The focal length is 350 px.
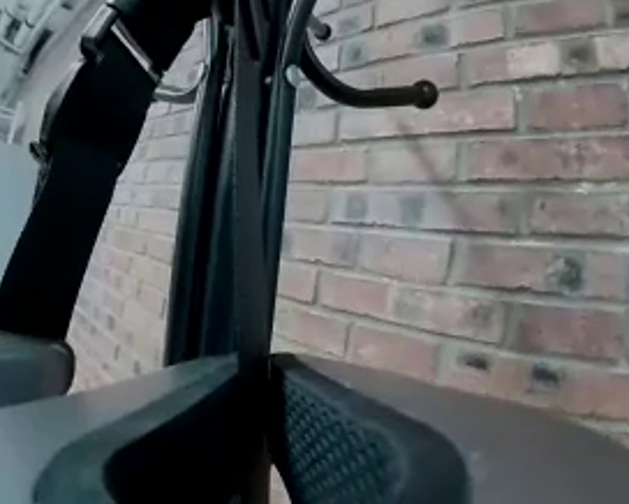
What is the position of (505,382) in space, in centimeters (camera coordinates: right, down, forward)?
(20.2, 14.2, 35.6)

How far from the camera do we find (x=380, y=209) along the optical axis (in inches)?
17.48

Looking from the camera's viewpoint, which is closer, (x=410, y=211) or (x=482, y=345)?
(x=482, y=345)

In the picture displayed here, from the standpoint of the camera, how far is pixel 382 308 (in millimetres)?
438

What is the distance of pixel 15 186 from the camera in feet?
3.978

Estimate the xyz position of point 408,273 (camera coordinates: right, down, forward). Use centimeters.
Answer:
(11.2, 2.8, 42.2)

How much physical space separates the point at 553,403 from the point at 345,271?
282 mm

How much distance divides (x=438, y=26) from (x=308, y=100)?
22.2cm

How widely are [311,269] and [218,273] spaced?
1.121ft

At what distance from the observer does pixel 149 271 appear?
739mm

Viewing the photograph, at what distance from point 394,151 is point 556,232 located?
211 millimetres

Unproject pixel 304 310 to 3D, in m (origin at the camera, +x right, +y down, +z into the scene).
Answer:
(-0.014, 0.084, 0.501)

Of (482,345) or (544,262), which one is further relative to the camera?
(482,345)

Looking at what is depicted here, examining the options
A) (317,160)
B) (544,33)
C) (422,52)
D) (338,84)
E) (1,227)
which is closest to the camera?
(338,84)

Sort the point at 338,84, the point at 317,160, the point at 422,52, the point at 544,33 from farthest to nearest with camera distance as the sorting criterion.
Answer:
the point at 317,160
the point at 422,52
the point at 544,33
the point at 338,84

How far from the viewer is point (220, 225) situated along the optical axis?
6.24 inches

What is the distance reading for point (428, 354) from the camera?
40.4 cm

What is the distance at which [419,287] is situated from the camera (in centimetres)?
41.4

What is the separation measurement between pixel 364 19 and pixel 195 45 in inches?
18.69

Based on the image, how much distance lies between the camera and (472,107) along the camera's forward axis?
381 millimetres

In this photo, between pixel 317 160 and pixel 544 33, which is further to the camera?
pixel 317 160

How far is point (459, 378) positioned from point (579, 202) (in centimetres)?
22.3

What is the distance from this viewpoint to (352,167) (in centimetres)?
46.8
